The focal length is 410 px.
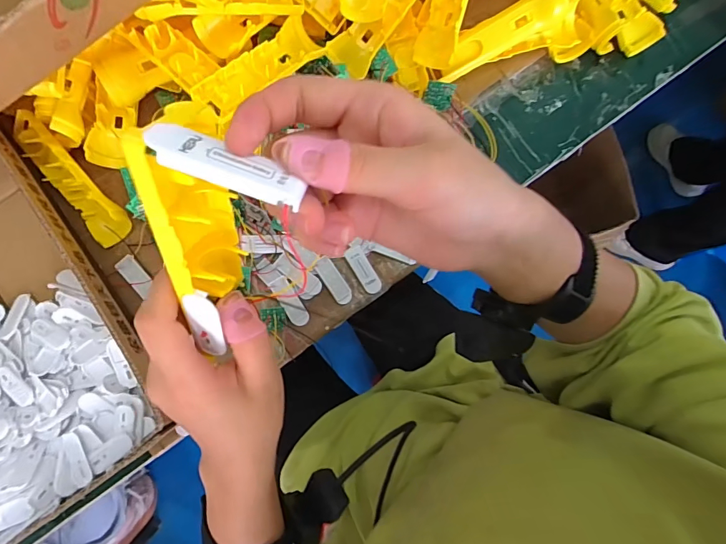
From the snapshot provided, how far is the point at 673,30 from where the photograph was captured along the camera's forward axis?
21.22 inches

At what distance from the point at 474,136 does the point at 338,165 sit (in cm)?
40.4

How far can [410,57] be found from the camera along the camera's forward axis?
0.477 meters

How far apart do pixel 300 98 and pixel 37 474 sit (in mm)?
418

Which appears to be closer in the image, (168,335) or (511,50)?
(168,335)

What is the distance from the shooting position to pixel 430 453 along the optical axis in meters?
0.448

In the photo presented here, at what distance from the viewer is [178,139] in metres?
0.144

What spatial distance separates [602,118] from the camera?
0.515m

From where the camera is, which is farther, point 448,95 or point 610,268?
point 448,95

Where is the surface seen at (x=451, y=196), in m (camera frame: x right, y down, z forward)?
(0.033, -0.028, 0.152)

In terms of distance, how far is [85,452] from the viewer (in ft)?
1.229

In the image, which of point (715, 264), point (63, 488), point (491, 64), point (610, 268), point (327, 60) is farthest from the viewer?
point (715, 264)

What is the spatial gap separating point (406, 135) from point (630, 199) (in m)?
1.152

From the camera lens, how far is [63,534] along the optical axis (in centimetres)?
63.3

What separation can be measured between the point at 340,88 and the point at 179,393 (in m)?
0.162

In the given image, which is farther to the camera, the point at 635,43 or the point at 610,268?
the point at 635,43

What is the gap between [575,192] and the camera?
1347mm

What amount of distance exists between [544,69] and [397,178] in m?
0.492

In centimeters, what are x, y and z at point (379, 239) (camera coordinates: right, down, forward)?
(0.8, -1.6, 20.0)

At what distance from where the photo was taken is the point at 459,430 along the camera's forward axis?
439mm

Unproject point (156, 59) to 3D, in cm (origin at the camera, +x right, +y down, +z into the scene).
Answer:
(-20.9, -21.5, 41.6)

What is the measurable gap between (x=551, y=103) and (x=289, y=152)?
48.6 cm

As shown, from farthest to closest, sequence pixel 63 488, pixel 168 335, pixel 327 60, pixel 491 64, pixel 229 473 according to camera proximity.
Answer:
pixel 491 64 > pixel 327 60 > pixel 63 488 > pixel 229 473 > pixel 168 335
